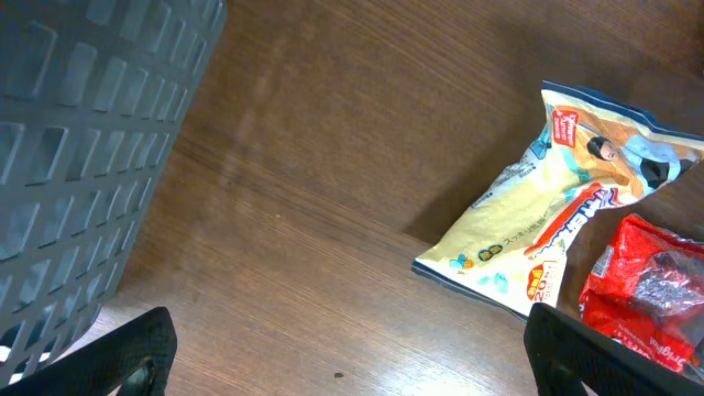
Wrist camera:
Query: Between pixel x=152, y=57 and pixel x=617, y=96, what's closest to the camera?
Result: pixel x=152, y=57
Query: Report the depth value at pixel x=406, y=112. Measure in centimetres. Round it. Don't use digits.
Result: thirty-two centimetres
Query: Pixel x=647, y=315 or pixel x=596, y=200, farther from camera?
Result: pixel x=647, y=315
Query: how far away is pixel x=619, y=296 from the camera in this shot
Measure in centimetres. Round it. Don't use digits.
Result: thirty-one centimetres
Query: Does pixel x=486, y=56 fall at a range of less than 15 centimetres from the camera?
Result: no
Query: how far is pixel x=486, y=56 from pixel x=619, y=296 in real life
Measure in centimetres. Round it. Don't use digits.
Result: twenty-four centimetres
